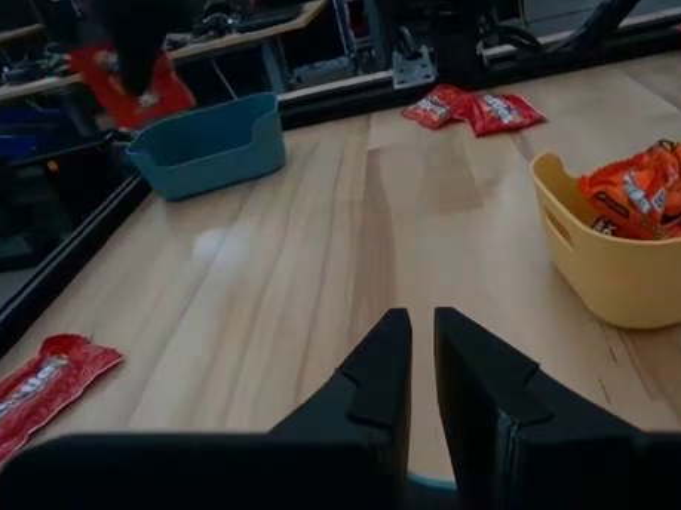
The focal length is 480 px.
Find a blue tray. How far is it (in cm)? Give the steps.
Pixel: (235, 153)
Opposite edges: (139, 168), (280, 128)
Span in the image = sqrt((280 - 139)**2 + (168 - 128)**2) = 147 px
Physical span ~ 14.3 cm
Depth = focal length * physical span / span in the image = 480 * 14.3 / 147 = 46.7 cm
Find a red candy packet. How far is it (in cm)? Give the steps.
Pixel: (435, 108)
Opposite edges: (418, 121), (462, 91)
Span in the image = sqrt((462 - 418)**2 + (121 - 91)**2) = 53 px
Physical span ~ 5.8 cm
Depth = focal length * physical span / span in the image = 480 * 5.8 / 53 = 52.5 cm
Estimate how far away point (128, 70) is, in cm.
30.9
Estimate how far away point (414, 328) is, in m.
0.263
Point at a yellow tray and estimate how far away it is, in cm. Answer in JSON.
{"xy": [650, 285], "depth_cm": 20.2}
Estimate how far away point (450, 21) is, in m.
0.533
